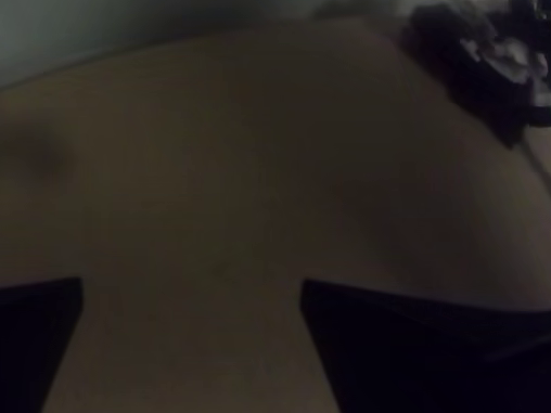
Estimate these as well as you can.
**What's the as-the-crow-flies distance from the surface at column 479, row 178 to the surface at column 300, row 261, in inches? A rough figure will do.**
12 in

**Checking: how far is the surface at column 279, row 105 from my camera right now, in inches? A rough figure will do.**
17 in

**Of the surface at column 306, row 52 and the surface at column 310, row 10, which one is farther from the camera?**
The surface at column 310, row 10

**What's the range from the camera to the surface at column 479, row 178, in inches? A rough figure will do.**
18 in

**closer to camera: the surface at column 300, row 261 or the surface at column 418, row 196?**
The surface at column 300, row 261

